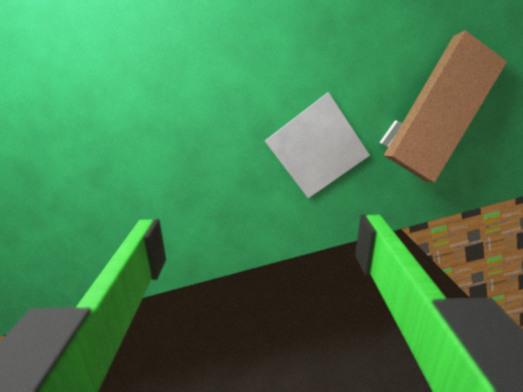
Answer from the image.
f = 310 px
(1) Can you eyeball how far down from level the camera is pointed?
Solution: 71 degrees
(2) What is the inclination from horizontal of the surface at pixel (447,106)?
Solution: 13 degrees
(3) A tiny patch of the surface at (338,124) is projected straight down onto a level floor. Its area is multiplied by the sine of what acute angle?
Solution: 90 degrees
